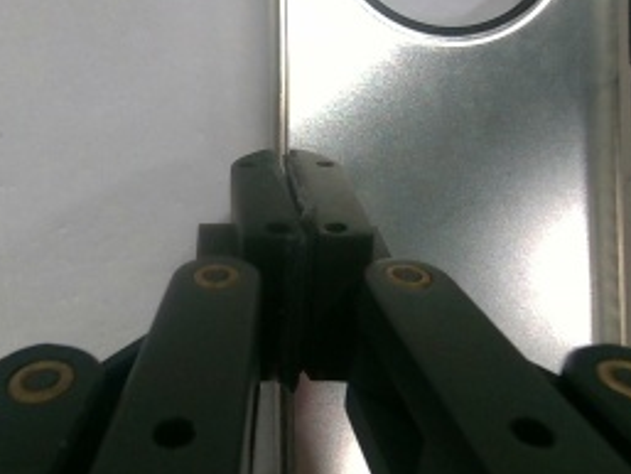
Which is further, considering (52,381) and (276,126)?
(276,126)

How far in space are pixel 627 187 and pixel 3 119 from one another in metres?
0.141

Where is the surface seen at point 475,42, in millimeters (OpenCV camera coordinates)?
(36, -45, 129)

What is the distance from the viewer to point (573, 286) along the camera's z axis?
5.11 inches

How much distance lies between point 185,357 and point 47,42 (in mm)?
84

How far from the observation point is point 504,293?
126mm

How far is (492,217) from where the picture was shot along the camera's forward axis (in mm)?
127

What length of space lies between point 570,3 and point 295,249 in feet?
0.324

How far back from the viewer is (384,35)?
125 millimetres

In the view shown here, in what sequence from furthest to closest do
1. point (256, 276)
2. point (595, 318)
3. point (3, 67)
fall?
point (595, 318) → point (3, 67) → point (256, 276)

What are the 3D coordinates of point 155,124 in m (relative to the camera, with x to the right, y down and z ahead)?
(-0.035, -0.024, 0.112)

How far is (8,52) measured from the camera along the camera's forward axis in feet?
0.348

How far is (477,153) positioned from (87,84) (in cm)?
8.8

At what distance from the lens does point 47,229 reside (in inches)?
4.13

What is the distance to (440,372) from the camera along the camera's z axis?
0.063 m

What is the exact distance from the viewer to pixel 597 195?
5.23 inches

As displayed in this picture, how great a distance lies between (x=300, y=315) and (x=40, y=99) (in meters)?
0.072

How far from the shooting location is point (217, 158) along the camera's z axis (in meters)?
0.114

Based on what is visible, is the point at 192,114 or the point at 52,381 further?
the point at 192,114

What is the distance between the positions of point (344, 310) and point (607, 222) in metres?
0.079

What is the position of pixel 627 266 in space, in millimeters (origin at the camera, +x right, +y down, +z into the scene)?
(71, 7, 133)

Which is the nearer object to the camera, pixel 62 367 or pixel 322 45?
pixel 62 367

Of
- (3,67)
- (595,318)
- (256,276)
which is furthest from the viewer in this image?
(595,318)
